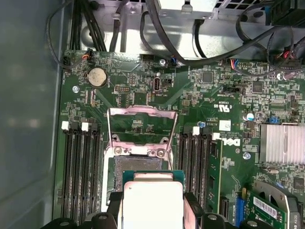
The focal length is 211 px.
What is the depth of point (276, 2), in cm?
18.5
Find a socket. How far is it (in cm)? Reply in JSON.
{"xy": [134, 166], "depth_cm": 22.6}
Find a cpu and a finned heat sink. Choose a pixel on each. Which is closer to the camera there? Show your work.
Cpu: at (149, 203), depth ~ 14.6 cm
Finned heat sink: at (282, 143), depth ~ 22.4 cm
Comparison: 14.6 < 22.4
Answer: cpu
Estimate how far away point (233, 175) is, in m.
0.234
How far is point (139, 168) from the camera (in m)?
0.226
